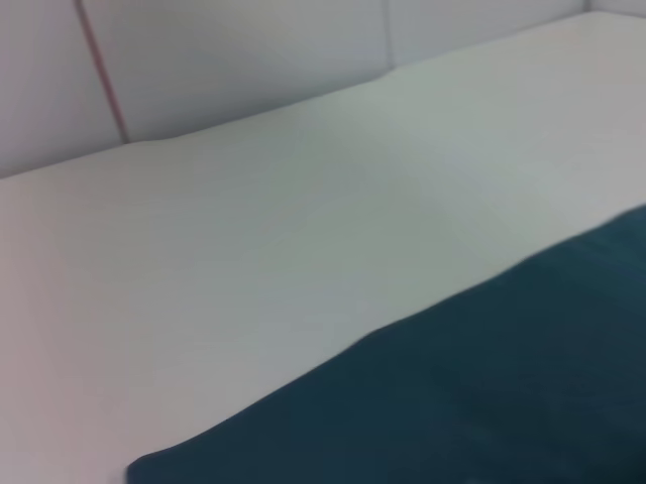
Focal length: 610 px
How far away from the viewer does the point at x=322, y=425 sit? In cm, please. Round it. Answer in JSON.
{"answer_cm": 35}
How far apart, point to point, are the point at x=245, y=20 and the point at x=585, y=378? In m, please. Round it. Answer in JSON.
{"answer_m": 0.59}
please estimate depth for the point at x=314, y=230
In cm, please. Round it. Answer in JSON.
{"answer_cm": 53}
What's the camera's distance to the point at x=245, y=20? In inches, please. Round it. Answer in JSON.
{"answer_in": 30}
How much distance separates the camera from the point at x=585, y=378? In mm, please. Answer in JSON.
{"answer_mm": 354}
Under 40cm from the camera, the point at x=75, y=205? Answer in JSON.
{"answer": false}
